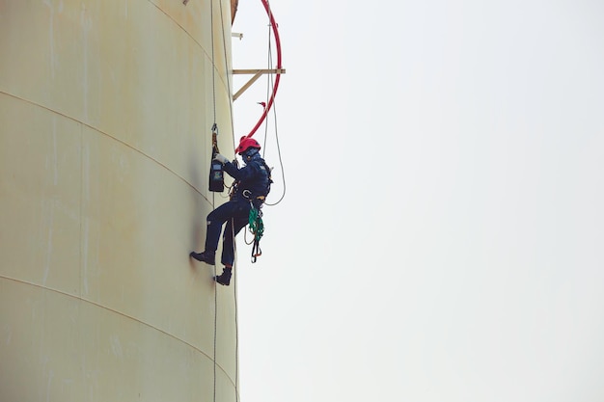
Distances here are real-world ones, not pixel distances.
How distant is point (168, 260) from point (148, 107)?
2.06m

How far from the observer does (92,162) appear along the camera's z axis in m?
14.1

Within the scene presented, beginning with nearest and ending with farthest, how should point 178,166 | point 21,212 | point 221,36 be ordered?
1. point 21,212
2. point 178,166
3. point 221,36

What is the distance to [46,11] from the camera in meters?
14.4

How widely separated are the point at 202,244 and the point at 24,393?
14.3 feet

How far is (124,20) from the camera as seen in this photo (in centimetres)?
1539

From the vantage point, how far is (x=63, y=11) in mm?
14570

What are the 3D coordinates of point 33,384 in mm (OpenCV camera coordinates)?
(-2950, 2012, 12656)

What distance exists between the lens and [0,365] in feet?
40.8

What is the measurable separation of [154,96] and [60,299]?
11.6ft

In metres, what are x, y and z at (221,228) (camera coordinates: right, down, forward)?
(-1.15, 0.40, 16.42)

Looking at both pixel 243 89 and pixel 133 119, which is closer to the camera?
pixel 133 119

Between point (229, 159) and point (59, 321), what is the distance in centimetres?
597

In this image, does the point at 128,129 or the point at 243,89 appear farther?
the point at 243,89

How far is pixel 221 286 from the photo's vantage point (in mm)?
17094

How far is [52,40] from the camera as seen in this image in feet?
46.7

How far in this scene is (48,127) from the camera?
13.7m

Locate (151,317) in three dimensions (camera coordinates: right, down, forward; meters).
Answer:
(-1.87, 1.46, 14.41)

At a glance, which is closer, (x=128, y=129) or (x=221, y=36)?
(x=128, y=129)

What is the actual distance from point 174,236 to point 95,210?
62.8 inches

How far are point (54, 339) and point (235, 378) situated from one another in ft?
16.0

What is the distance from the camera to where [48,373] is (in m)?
12.8

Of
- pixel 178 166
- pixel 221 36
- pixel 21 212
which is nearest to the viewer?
pixel 21 212
